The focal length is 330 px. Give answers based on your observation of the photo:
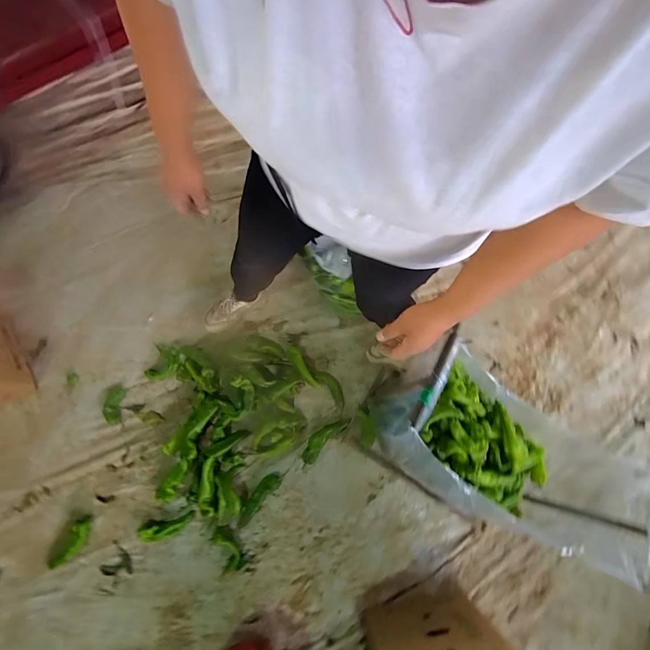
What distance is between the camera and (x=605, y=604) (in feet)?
3.445

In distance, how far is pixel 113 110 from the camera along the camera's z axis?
1.394m

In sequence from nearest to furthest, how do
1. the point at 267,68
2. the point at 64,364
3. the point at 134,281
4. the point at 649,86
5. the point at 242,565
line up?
the point at 649,86, the point at 267,68, the point at 242,565, the point at 64,364, the point at 134,281

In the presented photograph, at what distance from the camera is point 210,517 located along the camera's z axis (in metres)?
1.073

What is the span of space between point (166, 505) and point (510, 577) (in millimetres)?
1141

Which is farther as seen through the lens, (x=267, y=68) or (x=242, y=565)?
(x=242, y=565)

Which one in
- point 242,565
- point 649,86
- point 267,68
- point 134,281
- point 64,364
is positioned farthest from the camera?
point 134,281

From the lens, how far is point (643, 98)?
0.163m

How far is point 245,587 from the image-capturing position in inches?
39.44

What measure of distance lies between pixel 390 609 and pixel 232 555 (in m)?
0.521

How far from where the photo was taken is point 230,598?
3.232 feet

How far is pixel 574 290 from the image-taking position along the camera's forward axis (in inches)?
56.41

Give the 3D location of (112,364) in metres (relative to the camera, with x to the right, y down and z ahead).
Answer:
(-0.757, 0.139, 1.192)

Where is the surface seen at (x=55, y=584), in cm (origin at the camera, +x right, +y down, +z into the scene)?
(-82.8, 79.7, 102.5)

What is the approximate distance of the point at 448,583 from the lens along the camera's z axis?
107.1cm

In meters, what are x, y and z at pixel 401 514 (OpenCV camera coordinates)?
(0.255, 0.634, 1.121)

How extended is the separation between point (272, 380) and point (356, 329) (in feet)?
1.215

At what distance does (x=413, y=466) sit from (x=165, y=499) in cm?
78.0

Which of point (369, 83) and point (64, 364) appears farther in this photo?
point (64, 364)

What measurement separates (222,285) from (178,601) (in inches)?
40.93

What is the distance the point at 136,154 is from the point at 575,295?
1.953 metres

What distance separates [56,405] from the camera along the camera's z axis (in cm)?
111.5

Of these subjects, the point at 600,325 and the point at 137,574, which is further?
the point at 600,325
